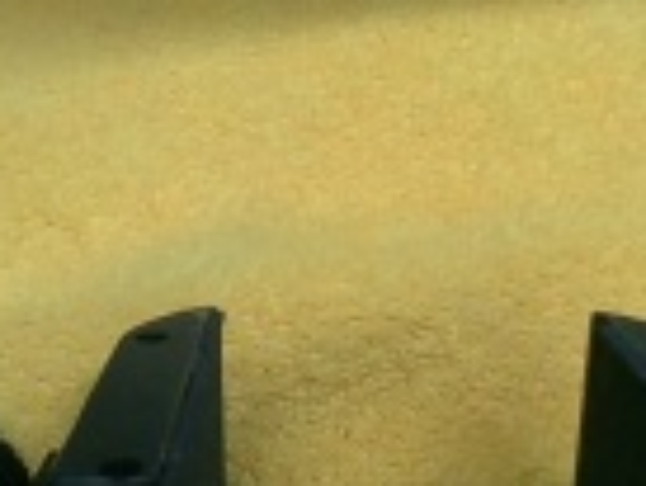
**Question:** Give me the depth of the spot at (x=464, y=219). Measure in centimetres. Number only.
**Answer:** 12.8

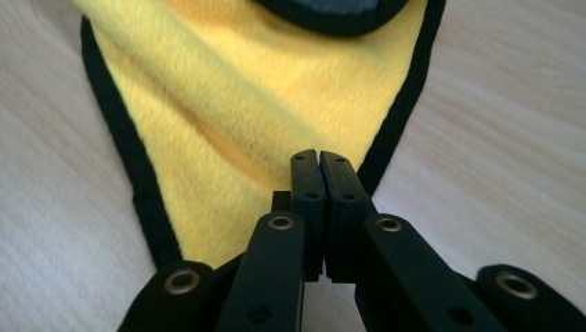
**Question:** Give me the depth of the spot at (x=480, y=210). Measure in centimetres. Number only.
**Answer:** 12.3

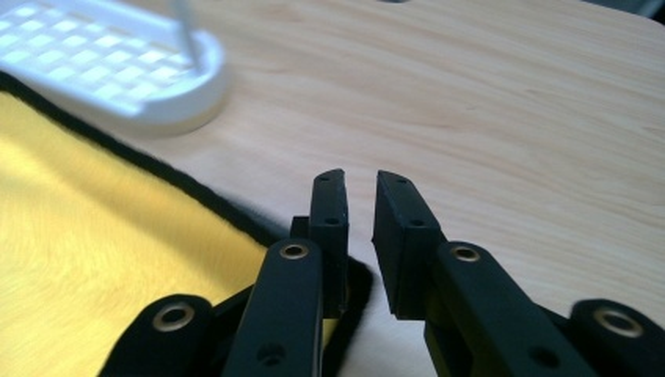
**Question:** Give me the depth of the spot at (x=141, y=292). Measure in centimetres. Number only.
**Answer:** 13.3

